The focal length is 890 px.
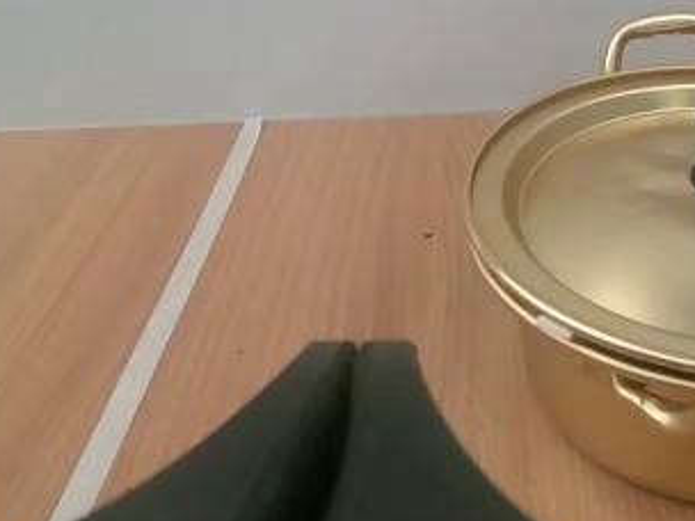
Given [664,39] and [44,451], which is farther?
[664,39]

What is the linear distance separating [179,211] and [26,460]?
0.153 m

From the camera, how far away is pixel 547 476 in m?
0.282

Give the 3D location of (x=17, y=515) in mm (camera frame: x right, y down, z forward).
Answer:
(-103, 80, 303)

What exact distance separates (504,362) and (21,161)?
30.9cm

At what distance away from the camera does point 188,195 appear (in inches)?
17.83

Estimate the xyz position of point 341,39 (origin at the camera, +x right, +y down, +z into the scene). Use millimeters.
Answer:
(-3, -118, 473)

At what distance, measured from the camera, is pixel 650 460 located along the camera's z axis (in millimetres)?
252

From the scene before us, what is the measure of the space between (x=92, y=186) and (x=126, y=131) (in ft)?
0.198

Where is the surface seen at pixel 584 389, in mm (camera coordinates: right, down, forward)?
(67, 37, 252)

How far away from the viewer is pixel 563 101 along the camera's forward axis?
1.076 ft

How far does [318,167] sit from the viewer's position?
0.459m

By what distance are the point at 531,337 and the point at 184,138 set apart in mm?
290

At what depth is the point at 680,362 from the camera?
20.7 centimetres

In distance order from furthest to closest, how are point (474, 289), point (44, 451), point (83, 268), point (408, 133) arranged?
point (408, 133), point (83, 268), point (474, 289), point (44, 451)

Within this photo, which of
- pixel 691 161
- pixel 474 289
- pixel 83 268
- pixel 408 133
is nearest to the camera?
pixel 691 161

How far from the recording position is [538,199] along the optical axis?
28.5cm

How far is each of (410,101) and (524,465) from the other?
254mm

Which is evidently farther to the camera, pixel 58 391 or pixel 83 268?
pixel 83 268

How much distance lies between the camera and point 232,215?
1.416 ft

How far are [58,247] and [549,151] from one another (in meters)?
0.237

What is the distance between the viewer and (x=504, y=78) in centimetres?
47.2

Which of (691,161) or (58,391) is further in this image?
(58,391)
